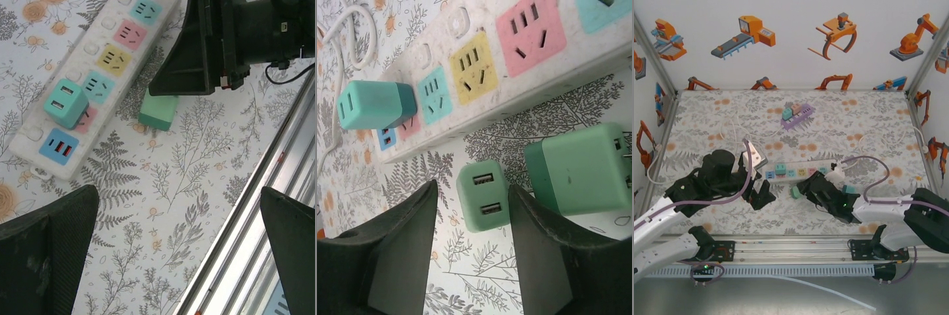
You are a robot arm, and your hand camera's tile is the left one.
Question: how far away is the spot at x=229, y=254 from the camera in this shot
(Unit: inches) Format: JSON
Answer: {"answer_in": 13}

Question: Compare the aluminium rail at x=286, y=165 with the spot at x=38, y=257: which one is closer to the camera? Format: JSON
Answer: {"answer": "spot at x=38, y=257"}

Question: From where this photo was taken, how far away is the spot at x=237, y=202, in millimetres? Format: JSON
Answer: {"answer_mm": 351}

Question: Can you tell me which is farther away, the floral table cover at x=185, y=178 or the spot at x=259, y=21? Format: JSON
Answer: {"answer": "floral table cover at x=185, y=178"}

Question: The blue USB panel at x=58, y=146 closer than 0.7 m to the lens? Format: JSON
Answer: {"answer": true}

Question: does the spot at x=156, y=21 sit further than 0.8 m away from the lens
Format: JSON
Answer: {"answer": false}

